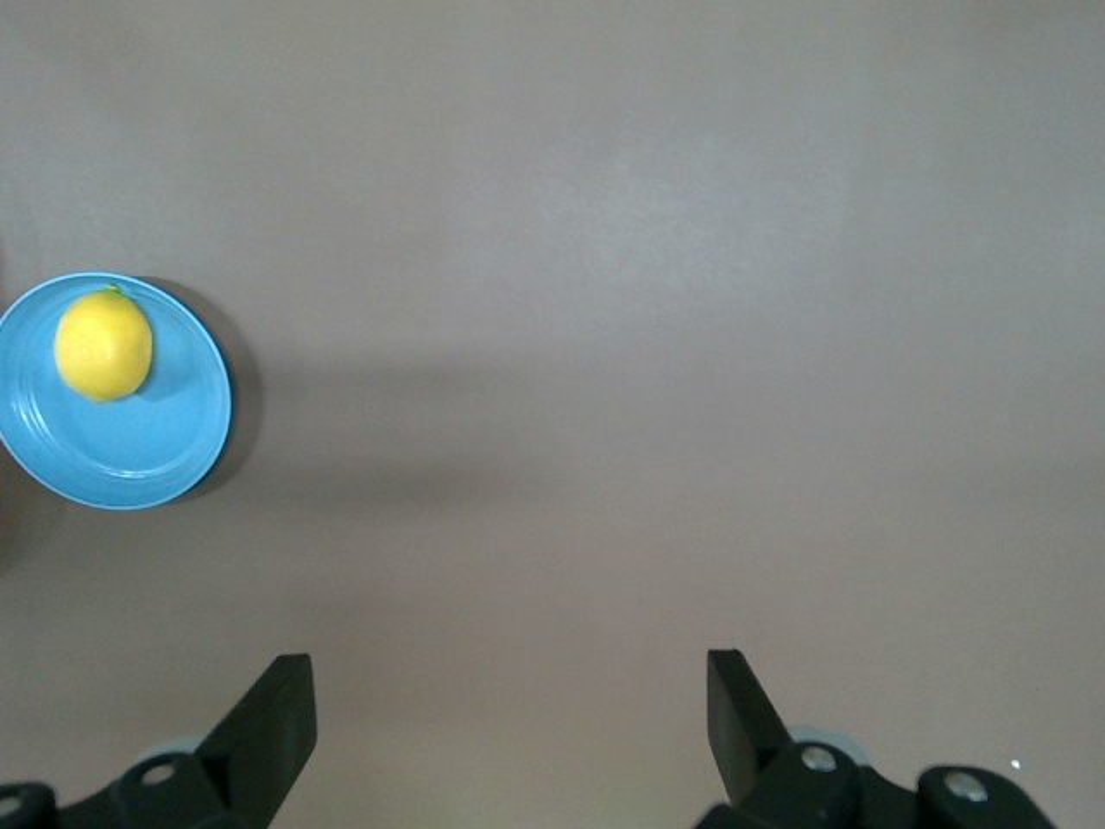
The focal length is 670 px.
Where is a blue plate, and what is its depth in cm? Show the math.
Location: (132, 453)
Endpoints: (115, 275), (115, 508)
Span in the image = 508 - 275 = 233 px
Actual span ~ 19.5 cm
Depth = focal length * actual span / span in the image = 670 * 19.5 / 233 = 56.1 cm
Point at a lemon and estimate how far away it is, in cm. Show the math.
Location: (106, 337)
Endpoints: (83, 297), (123, 396)
Span in the image = sqrt((123 - 83)**2 + (396 - 297)**2) = 107 px
Actual span ~ 8.0 cm
Depth = focal length * actual span / span in the image = 670 * 8.0 / 107 = 50.1 cm
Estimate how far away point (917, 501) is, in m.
0.603
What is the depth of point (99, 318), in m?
0.503
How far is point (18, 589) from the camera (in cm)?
59.8
